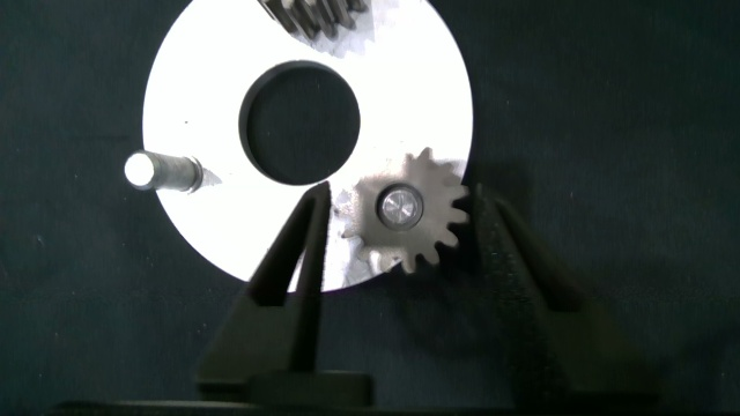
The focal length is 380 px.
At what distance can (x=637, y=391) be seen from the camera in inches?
2.51

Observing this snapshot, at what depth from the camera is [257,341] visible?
2.81 inches

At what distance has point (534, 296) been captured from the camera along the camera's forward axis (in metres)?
0.08

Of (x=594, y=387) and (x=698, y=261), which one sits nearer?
(x=594, y=387)

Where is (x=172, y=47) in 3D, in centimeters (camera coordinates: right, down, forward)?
(-8.2, -6.6, 15.4)

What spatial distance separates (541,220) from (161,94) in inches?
6.47

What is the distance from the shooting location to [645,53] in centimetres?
14.3

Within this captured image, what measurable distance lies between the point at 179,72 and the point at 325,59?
0.06m

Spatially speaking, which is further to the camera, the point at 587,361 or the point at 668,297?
the point at 668,297

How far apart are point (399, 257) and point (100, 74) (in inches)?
6.26

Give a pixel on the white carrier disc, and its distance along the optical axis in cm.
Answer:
(405, 69), 14.5 cm

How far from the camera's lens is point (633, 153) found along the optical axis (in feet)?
0.48

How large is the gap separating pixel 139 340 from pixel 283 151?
0.357ft

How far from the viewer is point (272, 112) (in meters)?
0.16

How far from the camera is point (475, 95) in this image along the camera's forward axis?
0.15 metres

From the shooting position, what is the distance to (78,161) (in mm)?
170

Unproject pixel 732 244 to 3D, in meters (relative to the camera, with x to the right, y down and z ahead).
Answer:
(0.139, 0.014, 0.142)
